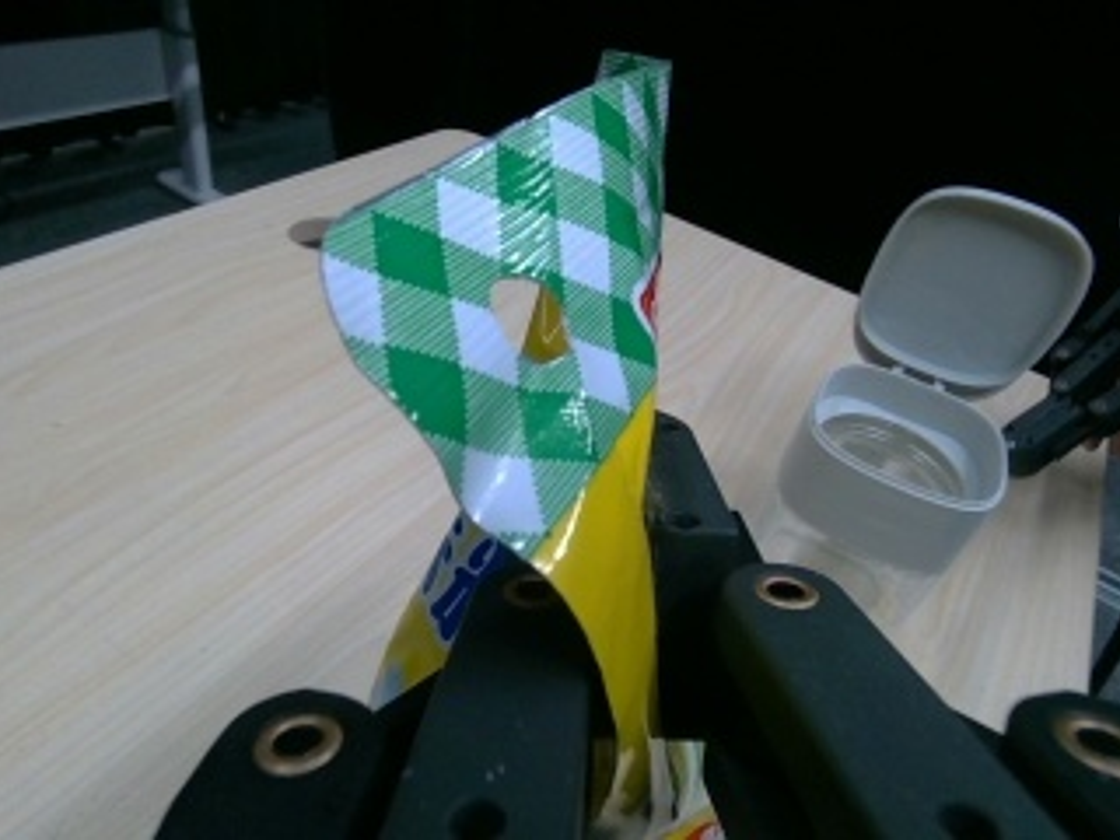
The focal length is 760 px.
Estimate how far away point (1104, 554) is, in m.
1.380
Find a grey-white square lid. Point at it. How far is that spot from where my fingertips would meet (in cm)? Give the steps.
Where the fingertips would meet: pixel (611, 470), depth ≈ 11.4 cm
Grey-white square lid: pixel (981, 267), depth ≈ 30.3 cm
Forward = object depth − fingertip depth = 30.3 − 11.4 = 18.9 cm
Right of the fingertips ≈ 16.5 cm
Down from the fingertips ≈ -6.9 cm
Distance = √(forward² + right² + down²) = √(18.9² + 16.5² + (-6.9)²) = 26.0 cm
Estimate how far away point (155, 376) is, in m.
0.401
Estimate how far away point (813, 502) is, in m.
0.290
